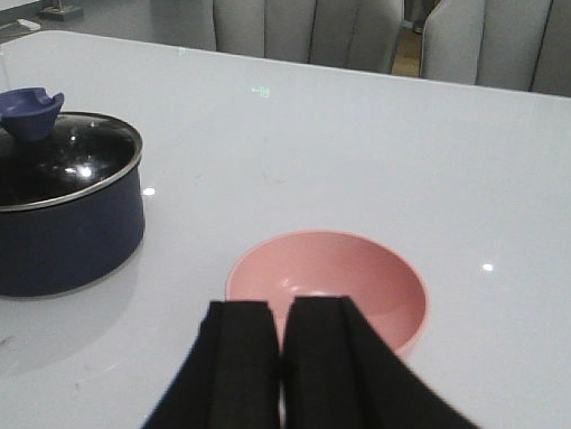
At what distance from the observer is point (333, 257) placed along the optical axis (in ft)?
1.39

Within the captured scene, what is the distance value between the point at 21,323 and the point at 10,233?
0.236ft

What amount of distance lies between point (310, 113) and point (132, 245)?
372 millimetres

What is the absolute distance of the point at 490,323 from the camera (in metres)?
0.43

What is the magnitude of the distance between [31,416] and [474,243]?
38.5cm

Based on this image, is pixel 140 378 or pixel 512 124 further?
pixel 512 124

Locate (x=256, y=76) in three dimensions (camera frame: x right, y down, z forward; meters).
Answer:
(-0.046, -0.223, 0.883)

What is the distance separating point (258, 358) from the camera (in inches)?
3.73

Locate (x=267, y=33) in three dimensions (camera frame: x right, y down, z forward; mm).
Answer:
(-47, -465, 1397)

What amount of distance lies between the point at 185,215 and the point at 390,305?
228 mm

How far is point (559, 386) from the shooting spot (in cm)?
38.3

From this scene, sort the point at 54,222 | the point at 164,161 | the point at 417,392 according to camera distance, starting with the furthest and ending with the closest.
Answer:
the point at 164,161
the point at 54,222
the point at 417,392

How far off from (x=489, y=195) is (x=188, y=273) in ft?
1.07

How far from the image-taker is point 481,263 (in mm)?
491

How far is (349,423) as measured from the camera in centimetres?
8.3

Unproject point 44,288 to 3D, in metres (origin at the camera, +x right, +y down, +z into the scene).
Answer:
(-0.189, 0.058, 0.431)

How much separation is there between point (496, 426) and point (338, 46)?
44.65 inches

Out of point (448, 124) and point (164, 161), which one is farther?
point (448, 124)

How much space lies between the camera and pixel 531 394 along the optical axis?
37.6 cm

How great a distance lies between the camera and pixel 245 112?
0.76m

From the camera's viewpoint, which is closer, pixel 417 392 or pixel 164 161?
pixel 417 392

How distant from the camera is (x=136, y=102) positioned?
31.04 inches

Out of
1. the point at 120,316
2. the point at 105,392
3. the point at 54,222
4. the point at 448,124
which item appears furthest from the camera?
the point at 448,124
